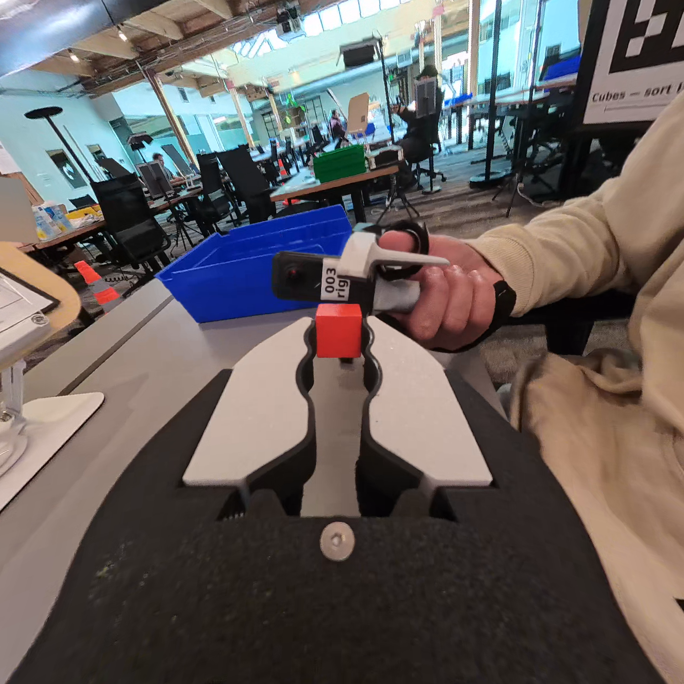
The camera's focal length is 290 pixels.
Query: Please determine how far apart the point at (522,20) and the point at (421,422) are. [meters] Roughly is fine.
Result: 7.30 m
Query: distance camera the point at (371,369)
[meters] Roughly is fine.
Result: 0.10 m
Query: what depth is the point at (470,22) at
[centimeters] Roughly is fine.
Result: 494 cm
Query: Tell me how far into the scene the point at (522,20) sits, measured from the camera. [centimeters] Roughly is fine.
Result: 451 cm
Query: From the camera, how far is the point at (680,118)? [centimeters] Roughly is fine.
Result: 26 cm
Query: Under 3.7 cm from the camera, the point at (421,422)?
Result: No
